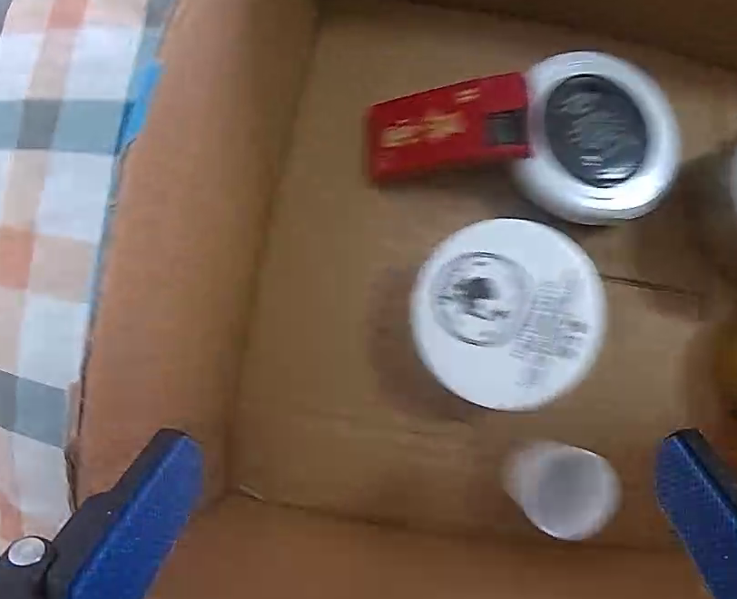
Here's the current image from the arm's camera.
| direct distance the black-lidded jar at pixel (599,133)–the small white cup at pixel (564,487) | 136 millimeters. |
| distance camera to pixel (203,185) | 174 millimeters. |
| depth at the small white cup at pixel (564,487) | 178 millimeters. |
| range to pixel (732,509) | 75 millimeters. |
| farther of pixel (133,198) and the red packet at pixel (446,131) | The red packet at pixel (446,131). |
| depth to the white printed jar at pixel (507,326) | 187 millimeters. |
